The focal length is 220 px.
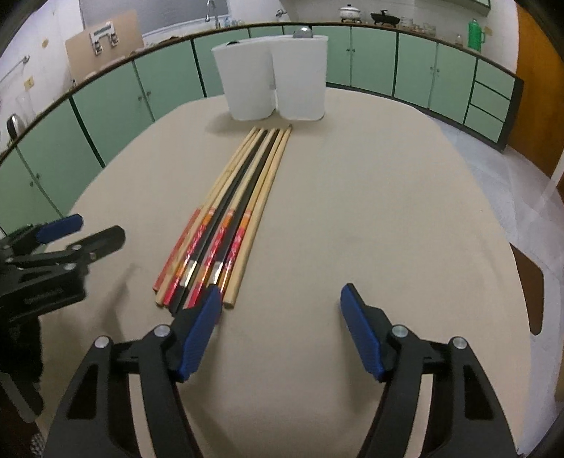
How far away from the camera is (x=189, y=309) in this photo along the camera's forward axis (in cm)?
9.0

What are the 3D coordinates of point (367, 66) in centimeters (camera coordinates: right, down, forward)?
(82.8, -158.0, 159.8)

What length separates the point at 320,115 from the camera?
0.282 m

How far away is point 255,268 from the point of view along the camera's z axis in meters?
0.146

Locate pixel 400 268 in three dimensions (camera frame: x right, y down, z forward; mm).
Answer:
(81, 27, 134)

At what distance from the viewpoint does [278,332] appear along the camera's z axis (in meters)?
0.117

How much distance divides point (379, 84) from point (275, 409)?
7.798 feet

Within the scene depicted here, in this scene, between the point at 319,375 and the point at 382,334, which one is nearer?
the point at 382,334

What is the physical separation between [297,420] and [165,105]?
163.6cm

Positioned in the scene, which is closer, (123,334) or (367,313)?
(367,313)

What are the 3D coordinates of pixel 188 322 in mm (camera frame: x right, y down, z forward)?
(-39, 39, 82)

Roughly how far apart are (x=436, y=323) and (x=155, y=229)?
0.761 feet

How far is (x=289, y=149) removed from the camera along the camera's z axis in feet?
0.774

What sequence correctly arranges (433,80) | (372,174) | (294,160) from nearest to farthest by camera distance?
(372,174) < (294,160) < (433,80)

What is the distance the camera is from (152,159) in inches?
10.59

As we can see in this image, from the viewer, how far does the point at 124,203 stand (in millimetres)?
212

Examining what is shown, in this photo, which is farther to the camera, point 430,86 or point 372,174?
point 430,86

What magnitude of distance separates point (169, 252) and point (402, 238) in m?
0.181

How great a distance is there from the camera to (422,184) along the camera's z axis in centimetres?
18.4

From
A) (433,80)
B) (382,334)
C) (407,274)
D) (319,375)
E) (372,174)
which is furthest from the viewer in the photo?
(433,80)

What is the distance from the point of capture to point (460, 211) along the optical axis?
15.9 centimetres

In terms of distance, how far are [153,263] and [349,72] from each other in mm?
2435

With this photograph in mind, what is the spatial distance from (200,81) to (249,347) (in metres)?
1.702
